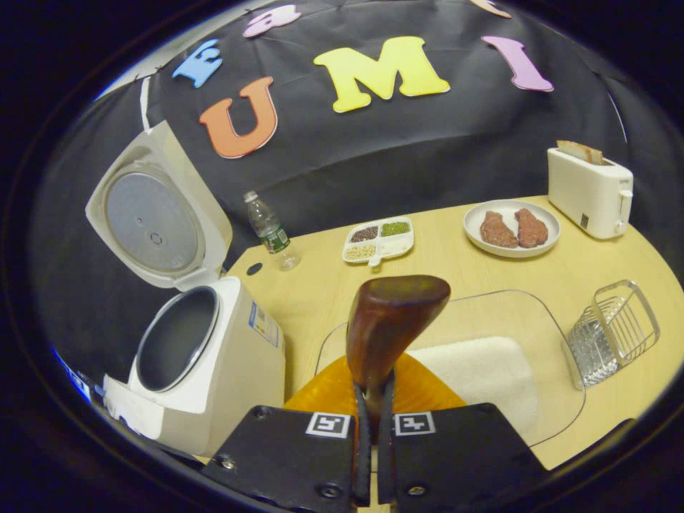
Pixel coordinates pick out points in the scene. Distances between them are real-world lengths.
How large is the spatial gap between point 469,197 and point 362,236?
1.206 feet

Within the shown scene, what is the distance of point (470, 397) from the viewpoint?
0.164m

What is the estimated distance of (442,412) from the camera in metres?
0.058

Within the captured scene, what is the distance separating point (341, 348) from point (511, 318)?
0.819 feet

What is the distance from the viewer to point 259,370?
0.222 meters

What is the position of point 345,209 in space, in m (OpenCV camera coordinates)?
(0.010, -0.171, 0.714)

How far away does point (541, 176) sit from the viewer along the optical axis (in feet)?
1.542

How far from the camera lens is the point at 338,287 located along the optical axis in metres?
0.444

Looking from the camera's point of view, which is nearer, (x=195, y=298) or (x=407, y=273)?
(x=195, y=298)

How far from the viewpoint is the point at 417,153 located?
565 mm

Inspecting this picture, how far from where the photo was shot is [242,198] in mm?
729

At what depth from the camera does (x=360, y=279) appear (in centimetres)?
44.0

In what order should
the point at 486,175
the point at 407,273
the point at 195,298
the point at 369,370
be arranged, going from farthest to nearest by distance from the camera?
the point at 486,175 → the point at 407,273 → the point at 195,298 → the point at 369,370

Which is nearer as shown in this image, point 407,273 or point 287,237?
point 407,273

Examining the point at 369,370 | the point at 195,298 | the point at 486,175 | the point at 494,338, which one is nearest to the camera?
the point at 369,370

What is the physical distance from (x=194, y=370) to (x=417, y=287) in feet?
0.752

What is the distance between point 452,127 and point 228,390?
2.512ft

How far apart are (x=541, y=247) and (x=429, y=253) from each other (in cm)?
22.1

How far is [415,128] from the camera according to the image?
0.524m

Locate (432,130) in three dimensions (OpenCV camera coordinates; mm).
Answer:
(241, -407, 512)

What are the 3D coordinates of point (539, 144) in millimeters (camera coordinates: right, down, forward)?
(577, -399, 408)

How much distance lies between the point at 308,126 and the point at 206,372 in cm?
70.0

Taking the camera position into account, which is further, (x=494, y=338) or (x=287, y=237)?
(x=287, y=237)
